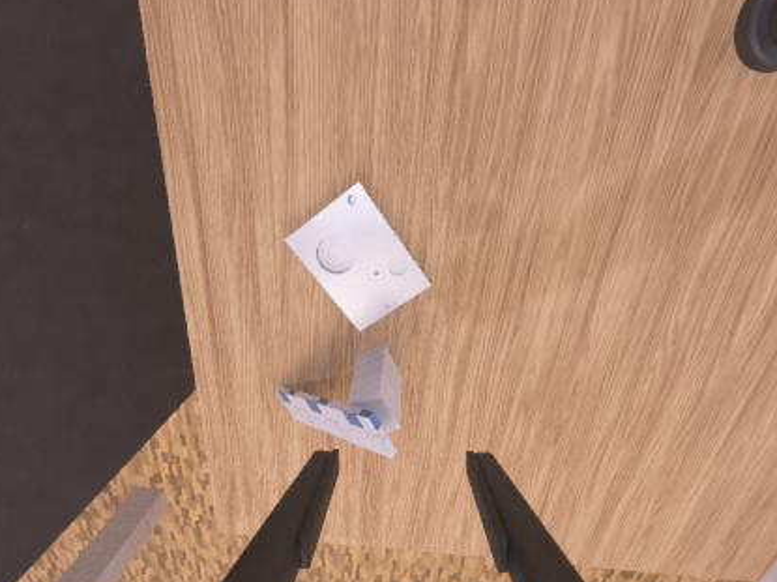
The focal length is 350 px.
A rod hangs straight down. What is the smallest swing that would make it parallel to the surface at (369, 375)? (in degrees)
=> Approx. 0°.
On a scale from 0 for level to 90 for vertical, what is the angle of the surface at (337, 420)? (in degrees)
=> Approx. 40°.
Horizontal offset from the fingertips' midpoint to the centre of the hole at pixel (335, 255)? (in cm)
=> Approx. 8.2 centimetres.
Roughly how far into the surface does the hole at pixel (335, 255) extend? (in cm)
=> Approx. 1.0 centimetres.
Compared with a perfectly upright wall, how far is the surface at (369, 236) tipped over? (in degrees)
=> Approx. 90°.
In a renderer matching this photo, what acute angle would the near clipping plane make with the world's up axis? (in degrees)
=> Approx. 70°.
